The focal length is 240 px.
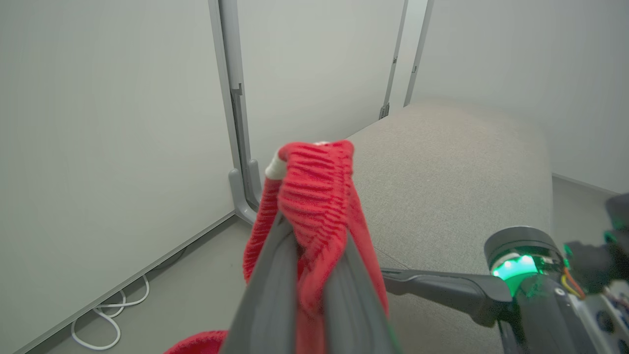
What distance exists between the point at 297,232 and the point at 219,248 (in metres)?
0.844

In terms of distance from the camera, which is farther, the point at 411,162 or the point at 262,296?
the point at 411,162

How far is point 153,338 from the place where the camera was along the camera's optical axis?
569 mm

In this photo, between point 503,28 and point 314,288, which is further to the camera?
point 503,28

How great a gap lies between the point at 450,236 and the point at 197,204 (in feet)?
2.172

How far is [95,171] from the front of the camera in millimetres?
480

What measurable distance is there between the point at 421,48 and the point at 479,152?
2.828 feet

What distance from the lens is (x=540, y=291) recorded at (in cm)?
11.2

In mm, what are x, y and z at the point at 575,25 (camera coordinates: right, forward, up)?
(982, 839, 547)

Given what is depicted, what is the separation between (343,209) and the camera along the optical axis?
0.070 m

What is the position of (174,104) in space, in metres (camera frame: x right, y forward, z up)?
(-0.334, 0.563, 0.155)

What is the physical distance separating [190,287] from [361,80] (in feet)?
3.626

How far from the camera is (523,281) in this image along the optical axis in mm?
122

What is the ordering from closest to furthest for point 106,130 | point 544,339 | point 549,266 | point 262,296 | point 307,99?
point 262,296 < point 544,339 < point 549,266 < point 106,130 < point 307,99

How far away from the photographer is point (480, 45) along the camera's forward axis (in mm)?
1078

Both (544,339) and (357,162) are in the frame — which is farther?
(357,162)

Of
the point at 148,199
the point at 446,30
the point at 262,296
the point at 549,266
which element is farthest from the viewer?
the point at 446,30

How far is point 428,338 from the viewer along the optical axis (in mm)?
369

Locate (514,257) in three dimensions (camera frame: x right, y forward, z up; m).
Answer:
(0.116, 0.136, -0.051)

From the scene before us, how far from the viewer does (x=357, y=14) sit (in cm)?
96.2

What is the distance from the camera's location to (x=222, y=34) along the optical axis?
0.600 meters

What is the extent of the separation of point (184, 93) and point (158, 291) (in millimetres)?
559

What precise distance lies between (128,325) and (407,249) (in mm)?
715
